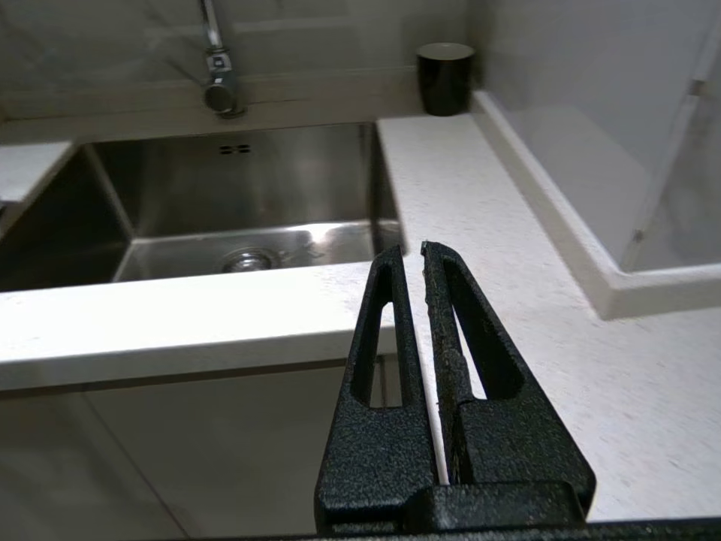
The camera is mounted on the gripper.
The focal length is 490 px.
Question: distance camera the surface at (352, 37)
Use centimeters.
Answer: 86.1

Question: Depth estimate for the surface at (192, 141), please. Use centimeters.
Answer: 85.9

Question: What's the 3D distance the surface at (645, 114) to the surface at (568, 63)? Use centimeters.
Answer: 14.6

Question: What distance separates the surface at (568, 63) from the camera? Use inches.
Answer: 19.5

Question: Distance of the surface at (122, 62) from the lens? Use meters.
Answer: 0.863

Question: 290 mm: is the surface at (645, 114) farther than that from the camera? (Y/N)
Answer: Y

